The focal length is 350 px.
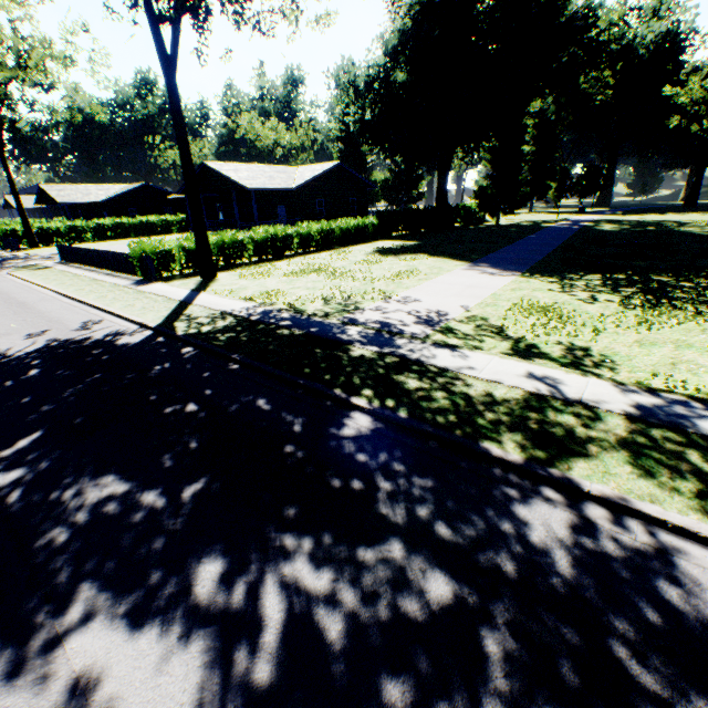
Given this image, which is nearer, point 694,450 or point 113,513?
point 113,513

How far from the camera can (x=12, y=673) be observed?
2857 mm

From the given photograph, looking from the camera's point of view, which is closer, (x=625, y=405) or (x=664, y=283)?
(x=625, y=405)

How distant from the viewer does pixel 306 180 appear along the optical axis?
3066 centimetres

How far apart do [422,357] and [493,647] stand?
5.55 metres

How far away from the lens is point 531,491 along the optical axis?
173 inches

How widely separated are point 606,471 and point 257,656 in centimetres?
442

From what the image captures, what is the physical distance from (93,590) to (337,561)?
7.85ft

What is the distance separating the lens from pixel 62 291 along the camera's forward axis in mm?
16047

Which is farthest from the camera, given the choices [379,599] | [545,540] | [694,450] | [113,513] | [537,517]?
[694,450]

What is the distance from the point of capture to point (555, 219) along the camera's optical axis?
46.0 meters

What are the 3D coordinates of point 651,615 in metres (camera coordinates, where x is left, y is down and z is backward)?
(-2.58, 2.27, -3.07)

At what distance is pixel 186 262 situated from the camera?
19.1 m

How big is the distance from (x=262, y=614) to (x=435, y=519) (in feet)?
6.61

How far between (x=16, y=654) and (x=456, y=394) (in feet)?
19.9

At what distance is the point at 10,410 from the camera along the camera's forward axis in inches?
263

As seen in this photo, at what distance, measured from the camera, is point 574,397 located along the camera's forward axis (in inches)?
242

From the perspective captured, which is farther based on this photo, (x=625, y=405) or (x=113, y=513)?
(x=625, y=405)

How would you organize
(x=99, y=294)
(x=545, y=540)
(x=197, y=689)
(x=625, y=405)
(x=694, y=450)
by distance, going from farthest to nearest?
(x=99, y=294)
(x=625, y=405)
(x=694, y=450)
(x=545, y=540)
(x=197, y=689)

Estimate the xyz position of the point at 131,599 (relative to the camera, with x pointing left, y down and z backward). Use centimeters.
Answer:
(212, 233, -336)

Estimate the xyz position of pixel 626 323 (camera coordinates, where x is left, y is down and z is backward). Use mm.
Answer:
(-7462, -833, -9688)

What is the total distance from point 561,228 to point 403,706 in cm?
4078

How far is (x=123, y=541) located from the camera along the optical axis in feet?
13.0
